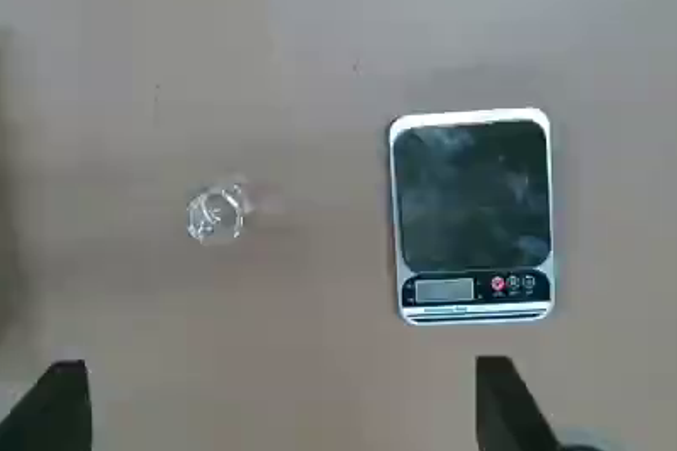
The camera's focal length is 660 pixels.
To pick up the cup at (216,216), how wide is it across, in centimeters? approx. 6.5 centimeters
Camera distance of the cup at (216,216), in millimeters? approx. 646 millimeters
